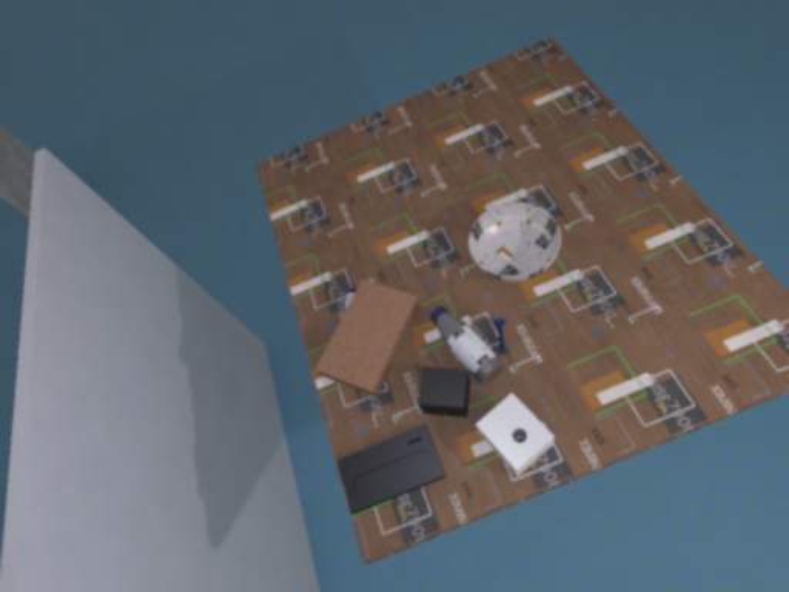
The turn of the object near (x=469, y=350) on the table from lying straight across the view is 55 deg.
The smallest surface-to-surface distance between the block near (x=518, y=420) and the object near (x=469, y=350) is 4.4 cm.
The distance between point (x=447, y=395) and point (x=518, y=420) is 10.1 cm.
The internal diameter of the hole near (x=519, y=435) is 2.0 cm.
